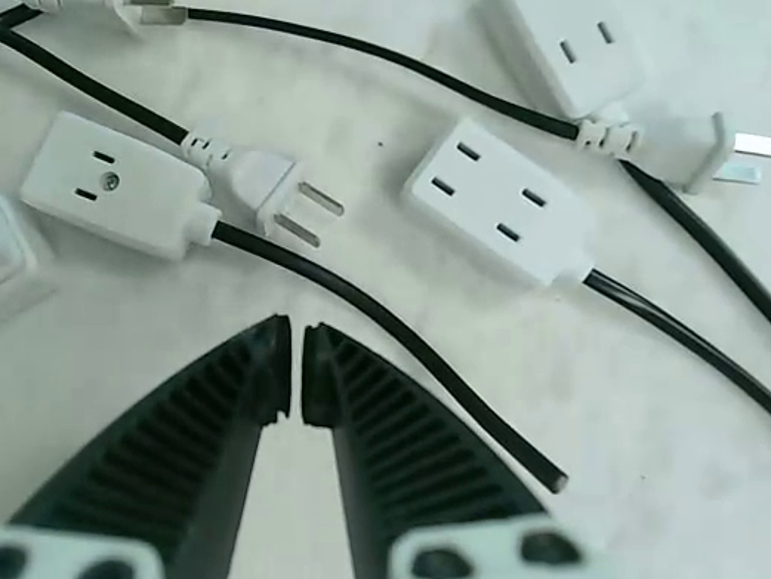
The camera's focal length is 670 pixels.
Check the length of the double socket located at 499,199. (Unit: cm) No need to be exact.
Roughly 6 cm
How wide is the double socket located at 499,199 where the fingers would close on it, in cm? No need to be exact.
Roughly 3 cm
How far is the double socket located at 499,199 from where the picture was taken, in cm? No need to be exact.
Roughly 19 cm
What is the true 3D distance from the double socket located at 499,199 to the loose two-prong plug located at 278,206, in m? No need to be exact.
Roughly 0.07 m
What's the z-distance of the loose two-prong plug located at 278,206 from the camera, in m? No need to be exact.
Roughly 0.20 m
